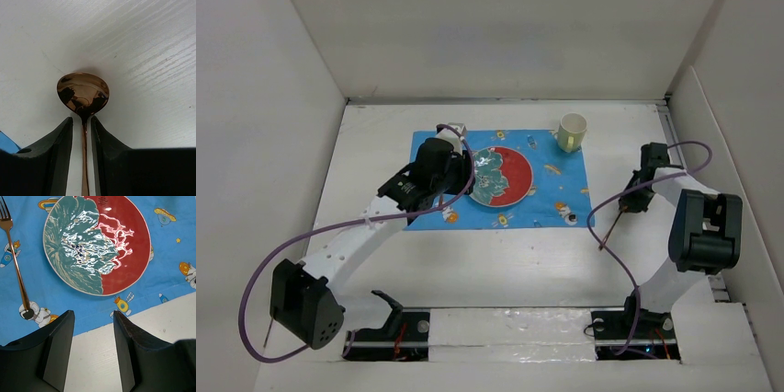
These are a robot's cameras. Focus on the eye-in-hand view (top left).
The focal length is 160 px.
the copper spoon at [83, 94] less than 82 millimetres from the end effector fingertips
Yes
